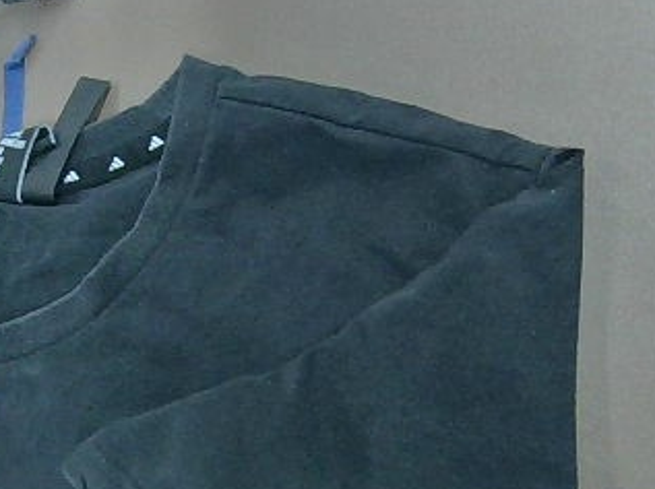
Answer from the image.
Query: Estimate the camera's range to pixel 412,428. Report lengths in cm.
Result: 31.7 centimetres
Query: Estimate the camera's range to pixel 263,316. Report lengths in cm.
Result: 34.8 centimetres
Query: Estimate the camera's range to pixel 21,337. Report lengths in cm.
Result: 36.7 centimetres
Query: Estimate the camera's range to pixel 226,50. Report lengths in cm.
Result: 39.0 centimetres
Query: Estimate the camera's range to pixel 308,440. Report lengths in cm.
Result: 31.7 centimetres
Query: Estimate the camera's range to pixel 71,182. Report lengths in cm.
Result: 38.7 centimetres
